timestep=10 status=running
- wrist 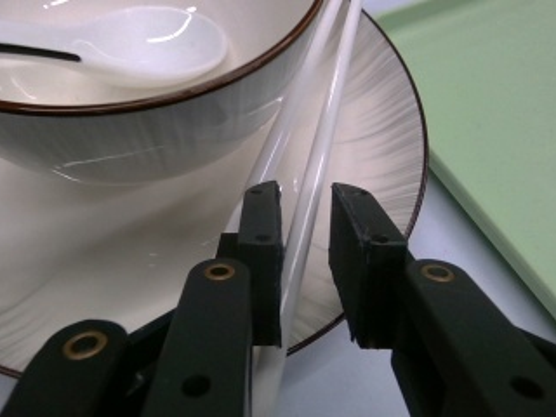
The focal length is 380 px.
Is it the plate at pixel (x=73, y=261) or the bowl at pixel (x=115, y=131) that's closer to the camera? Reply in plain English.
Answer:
the bowl
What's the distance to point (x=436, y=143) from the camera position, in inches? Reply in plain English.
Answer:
About 6.9 in from the camera.
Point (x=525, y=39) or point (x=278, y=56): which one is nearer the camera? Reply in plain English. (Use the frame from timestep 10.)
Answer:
Point (x=278, y=56).
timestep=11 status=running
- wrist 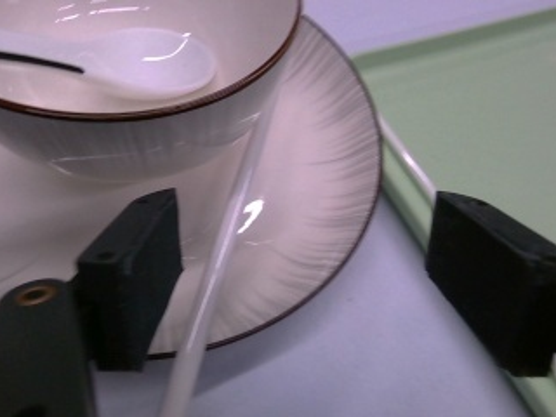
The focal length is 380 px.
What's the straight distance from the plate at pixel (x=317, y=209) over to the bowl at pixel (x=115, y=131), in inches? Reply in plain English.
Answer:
roughly 3.7 in
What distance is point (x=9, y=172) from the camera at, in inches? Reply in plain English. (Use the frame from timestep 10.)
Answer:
Point (x=9, y=172) sits about 5.2 in away.
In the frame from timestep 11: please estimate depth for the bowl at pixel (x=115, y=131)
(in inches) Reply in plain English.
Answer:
Roughly 3.6 in.
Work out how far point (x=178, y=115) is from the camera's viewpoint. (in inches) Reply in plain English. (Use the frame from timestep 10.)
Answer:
Around 3.0 in.
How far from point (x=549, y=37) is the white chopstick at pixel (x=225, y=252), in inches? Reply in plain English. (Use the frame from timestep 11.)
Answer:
Around 11.4 in, point to point.
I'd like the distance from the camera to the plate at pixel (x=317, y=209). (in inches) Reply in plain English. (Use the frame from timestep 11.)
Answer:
Close to 6.4 in.
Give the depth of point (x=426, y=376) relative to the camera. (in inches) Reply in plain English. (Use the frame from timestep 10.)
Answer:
Close to 2.6 in.
